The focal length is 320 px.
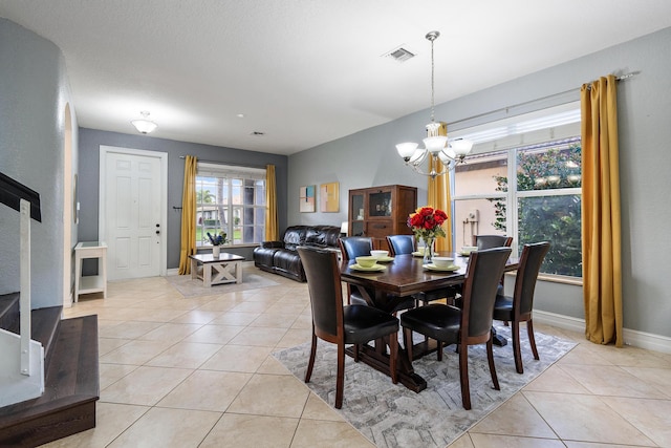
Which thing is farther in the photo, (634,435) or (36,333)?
(36,333)

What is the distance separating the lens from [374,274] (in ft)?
6.68

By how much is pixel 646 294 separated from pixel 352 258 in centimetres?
249

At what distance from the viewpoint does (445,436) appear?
1.58 m

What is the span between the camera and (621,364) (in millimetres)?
2402

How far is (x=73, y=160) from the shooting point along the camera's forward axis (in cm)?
443

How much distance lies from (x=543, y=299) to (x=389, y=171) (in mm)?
2672

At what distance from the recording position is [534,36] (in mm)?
2701

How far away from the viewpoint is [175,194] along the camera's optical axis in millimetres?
6195

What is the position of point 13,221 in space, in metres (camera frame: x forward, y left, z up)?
(2.57, 2.57, 0.02)

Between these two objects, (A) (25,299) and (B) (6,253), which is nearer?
(A) (25,299)

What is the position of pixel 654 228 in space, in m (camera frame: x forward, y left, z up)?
(2.67, -2.65, -0.03)

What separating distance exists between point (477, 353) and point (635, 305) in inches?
58.0

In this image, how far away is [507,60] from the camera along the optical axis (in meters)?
3.11

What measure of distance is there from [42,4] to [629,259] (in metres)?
5.07

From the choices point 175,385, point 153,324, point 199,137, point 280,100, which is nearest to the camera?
point 175,385

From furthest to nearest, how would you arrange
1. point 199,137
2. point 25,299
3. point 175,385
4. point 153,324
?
point 199,137 → point 153,324 → point 175,385 → point 25,299

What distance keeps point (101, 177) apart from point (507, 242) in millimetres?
6205

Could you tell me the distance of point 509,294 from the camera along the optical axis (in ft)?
12.2

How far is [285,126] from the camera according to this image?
17.4 feet

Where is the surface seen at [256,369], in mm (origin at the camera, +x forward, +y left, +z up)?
(2295, 564, -1038)

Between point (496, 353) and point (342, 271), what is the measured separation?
1510 mm

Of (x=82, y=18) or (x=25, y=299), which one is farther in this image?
(x=82, y=18)
